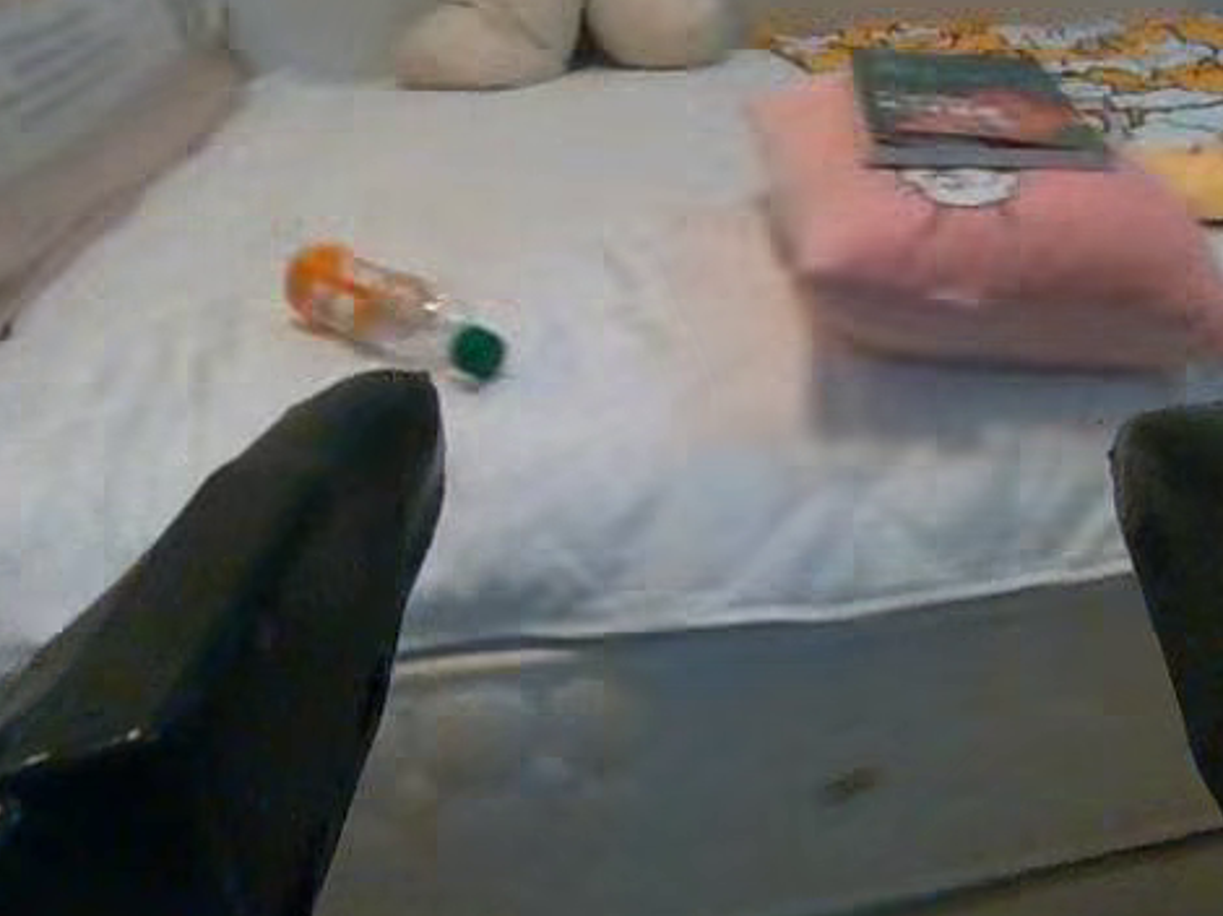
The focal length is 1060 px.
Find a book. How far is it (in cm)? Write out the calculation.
Location: (971, 100)
Opposite edges: (859, 107), (1085, 120)
Apparent size = √((1085 − 859)² + (120 − 107)²) = 226 px
True size ≈ 14.3 cm
Depth = focal length × true size / apparent size = 1060 × 14.3 / 226 = 67.1 cm
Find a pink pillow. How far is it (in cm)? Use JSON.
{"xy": [1000, 225], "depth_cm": 58.1}
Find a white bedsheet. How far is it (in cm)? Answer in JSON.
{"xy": [638, 391], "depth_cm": 65.2}
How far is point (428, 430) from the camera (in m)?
0.10
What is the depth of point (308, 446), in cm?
8.4
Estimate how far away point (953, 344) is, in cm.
60.6
